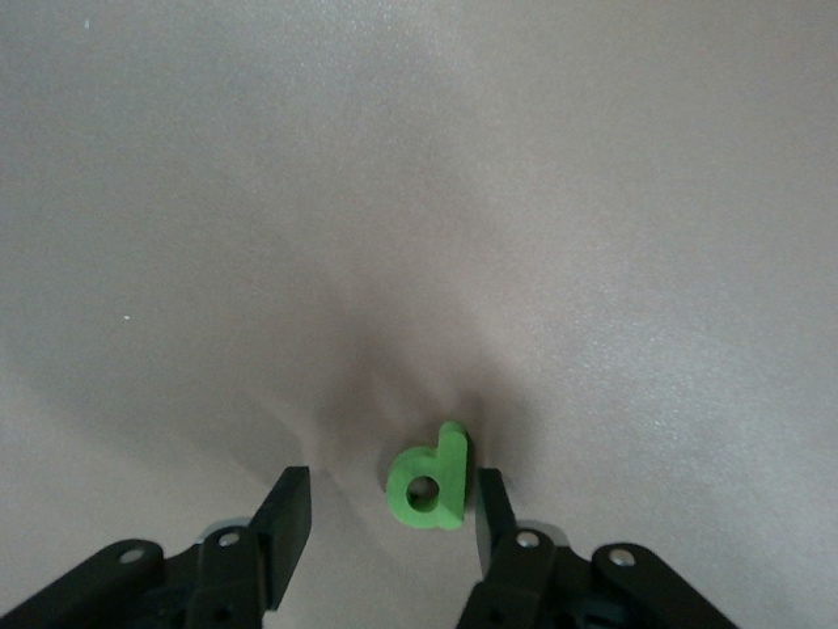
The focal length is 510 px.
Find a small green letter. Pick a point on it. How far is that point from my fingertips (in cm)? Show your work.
Where the fingertips would meet: pixel (391, 512), depth ≈ 16.4 cm
Small green letter: pixel (426, 465), depth ≈ 15.0 cm
Forward = object depth − fingertip depth = 15.0 − 16.4 = -1.4 cm
Right of the fingertips ≈ 1.1 cm
Down from the fingertips ≈ -1.9 cm
Distance = √(forward² + right² + down²) = √((-1.4)² + 1.1² + (-1.9)²) = 2.6 cm
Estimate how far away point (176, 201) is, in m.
0.15
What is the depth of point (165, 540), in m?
0.17
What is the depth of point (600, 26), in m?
0.13
